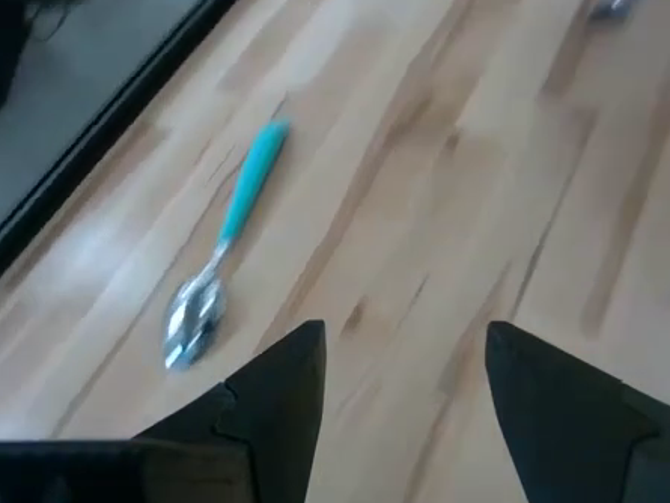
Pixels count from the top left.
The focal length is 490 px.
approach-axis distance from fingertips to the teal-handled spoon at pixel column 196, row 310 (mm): 182
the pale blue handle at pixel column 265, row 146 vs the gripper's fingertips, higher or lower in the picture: higher
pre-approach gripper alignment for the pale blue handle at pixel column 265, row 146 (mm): 83 left, then 8 up
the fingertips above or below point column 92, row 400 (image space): above
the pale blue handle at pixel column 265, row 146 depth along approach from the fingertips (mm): 270
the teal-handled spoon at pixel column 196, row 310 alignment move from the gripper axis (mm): 116 left, then 83 down
